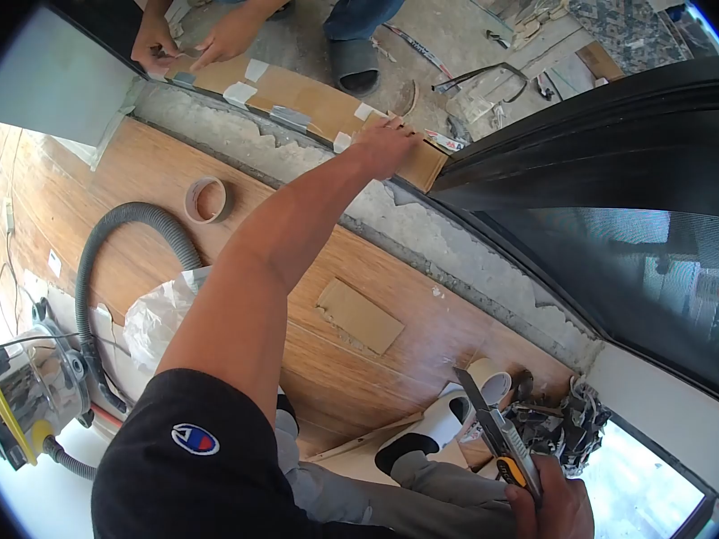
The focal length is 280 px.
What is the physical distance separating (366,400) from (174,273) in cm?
47.2

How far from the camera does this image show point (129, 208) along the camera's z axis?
38.7 cm

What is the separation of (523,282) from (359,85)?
623 mm

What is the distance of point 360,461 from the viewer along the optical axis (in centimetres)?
53.4

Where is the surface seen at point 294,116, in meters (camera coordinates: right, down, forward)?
(-0.120, -0.280, 0.441)

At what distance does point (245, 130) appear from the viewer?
0.48m

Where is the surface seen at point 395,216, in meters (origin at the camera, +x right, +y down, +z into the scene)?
(0.071, -0.104, 0.538)

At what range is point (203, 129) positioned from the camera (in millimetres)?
468

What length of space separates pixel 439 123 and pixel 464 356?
58.1 cm

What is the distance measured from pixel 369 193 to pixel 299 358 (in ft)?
1.15

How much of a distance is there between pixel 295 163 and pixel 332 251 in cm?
19.3

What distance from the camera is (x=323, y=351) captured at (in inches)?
20.35

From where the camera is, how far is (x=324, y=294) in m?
0.49

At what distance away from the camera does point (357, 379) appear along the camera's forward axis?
1.766ft

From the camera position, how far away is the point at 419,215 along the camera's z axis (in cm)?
54.5

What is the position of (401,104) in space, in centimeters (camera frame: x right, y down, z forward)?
(10.3, -42.1, 60.8)

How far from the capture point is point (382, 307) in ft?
1.71
